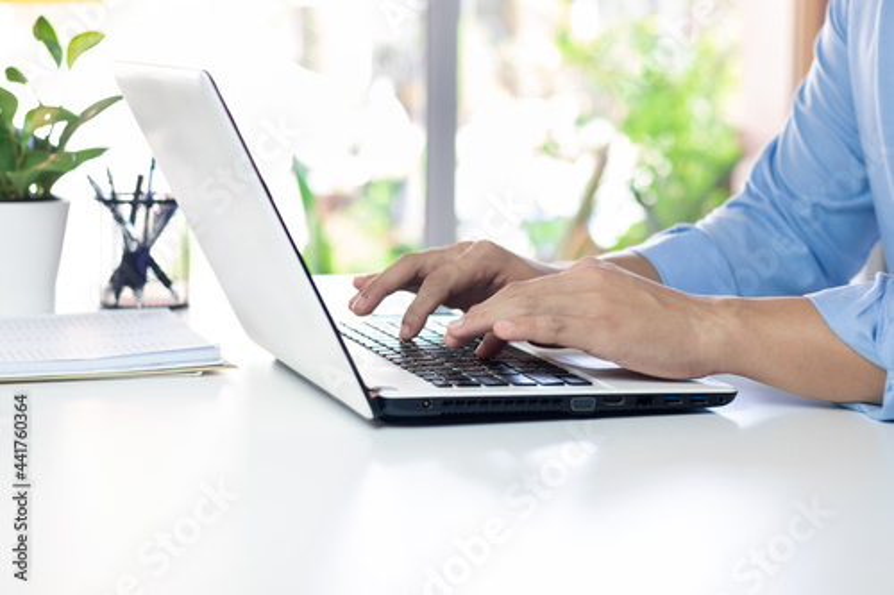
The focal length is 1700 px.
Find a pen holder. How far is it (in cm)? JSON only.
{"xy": [143, 252], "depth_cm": 144.1}
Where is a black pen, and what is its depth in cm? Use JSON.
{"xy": [149, 201], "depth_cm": 143.5}
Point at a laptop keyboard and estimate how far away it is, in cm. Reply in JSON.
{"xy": [455, 360], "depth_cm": 113.6}
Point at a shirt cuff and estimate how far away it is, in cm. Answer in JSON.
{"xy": [685, 263], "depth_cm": 138.3}
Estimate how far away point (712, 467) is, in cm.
97.9
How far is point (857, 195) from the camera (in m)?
1.443
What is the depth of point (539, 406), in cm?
105.2
